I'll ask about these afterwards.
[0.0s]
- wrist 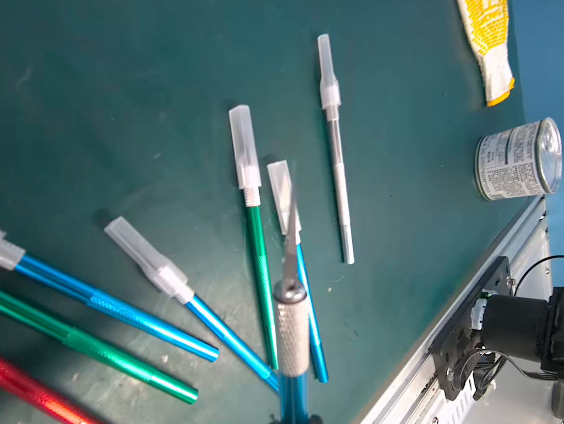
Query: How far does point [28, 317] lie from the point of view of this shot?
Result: around 11.8 cm
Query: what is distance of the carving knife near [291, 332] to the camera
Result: around 6.7 cm
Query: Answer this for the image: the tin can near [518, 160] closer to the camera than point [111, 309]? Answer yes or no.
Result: no
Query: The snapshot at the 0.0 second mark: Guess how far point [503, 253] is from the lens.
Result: around 40.2 cm
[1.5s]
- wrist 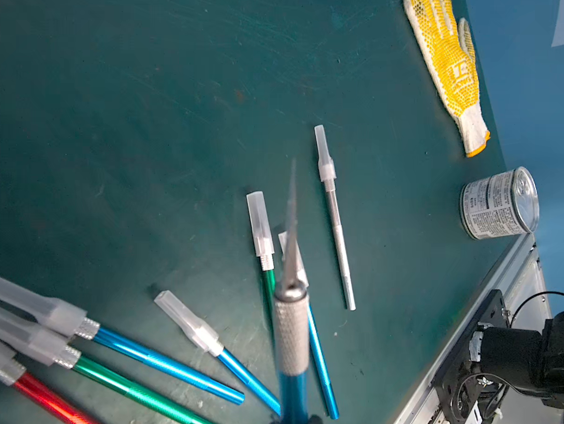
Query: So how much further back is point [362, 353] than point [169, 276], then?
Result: around 8.1 cm
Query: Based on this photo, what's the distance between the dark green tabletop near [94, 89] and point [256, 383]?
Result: around 17.9 cm
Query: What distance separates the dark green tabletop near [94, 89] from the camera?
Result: around 16.7 cm
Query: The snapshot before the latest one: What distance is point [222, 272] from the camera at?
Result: around 16.9 cm
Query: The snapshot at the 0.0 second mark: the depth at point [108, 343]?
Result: around 13.5 cm
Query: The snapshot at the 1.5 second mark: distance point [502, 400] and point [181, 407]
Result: around 41.5 cm
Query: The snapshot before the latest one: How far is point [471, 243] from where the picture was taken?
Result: around 34.9 cm
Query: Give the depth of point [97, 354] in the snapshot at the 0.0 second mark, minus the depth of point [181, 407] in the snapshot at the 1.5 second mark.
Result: -3.6 cm
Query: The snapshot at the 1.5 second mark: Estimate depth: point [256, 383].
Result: around 19.0 cm
